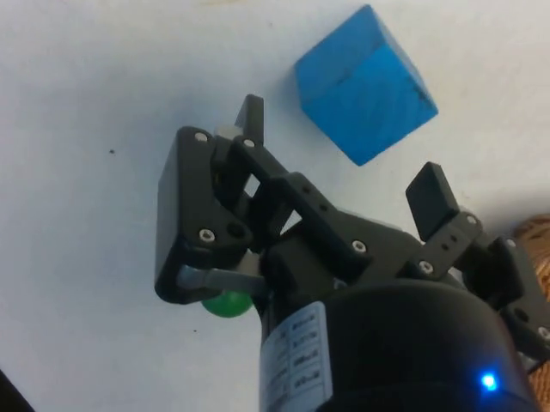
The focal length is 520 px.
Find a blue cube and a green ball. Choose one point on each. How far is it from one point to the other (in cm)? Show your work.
Blue cube: pixel (365, 86), depth: about 24.2 cm
Green ball: pixel (228, 304), depth: about 35.8 cm
Gap across the image: about 14.2 cm
Depth gap = 35.8 - 24.2 = 11.6 cm
Straight-line distance = sqrt(gap across the image^2 + depth gap^2) = sqrt(14.2^2 + 11.6^2) = 18.3 cm
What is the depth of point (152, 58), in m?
0.28
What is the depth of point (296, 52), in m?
0.28
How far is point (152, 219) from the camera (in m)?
0.36
